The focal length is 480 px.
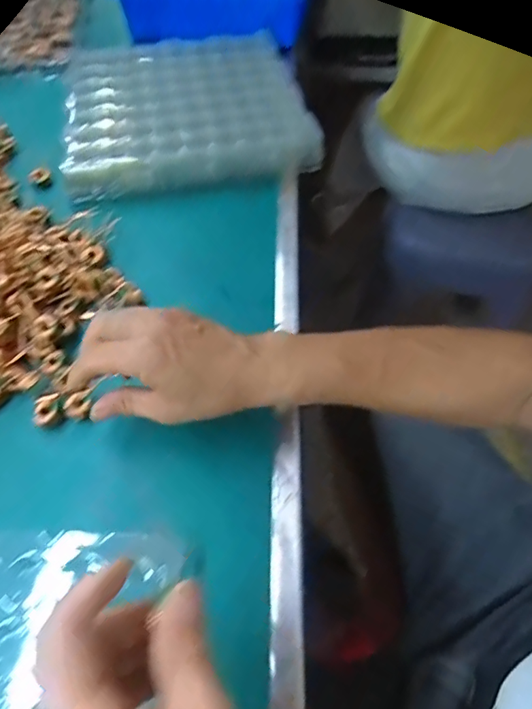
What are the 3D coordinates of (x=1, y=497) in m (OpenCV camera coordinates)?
(-0.191, 0.103, 0.344)

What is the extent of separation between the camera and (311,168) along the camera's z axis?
0.554 m

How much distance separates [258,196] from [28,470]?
1.199ft

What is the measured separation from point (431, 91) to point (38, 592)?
0.684 m

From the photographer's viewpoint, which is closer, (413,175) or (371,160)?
(413,175)

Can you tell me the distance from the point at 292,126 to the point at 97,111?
0.766 ft

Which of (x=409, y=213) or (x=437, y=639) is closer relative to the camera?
(x=437, y=639)

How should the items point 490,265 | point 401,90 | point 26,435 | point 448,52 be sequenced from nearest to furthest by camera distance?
point 26,435, point 448,52, point 401,90, point 490,265

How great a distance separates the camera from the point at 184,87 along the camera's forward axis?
0.631m

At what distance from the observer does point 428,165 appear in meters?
0.749

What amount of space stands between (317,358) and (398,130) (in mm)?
628

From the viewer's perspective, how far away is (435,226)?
83.6 centimetres

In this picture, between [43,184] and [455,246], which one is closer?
[43,184]

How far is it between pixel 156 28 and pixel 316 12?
1.062 feet

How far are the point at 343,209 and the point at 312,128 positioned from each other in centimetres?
70.7

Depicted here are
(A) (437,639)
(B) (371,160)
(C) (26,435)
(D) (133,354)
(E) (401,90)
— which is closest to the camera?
(D) (133,354)

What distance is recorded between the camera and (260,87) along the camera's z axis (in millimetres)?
628

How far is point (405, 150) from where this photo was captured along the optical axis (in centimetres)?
76.9

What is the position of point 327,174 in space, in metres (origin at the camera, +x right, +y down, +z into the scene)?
(0.150, -0.439, 1.166)

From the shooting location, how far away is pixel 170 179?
0.527 m

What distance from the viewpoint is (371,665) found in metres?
0.460

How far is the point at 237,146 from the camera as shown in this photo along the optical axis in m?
0.549

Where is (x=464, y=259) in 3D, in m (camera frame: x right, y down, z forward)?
(0.349, -0.167, 0.842)
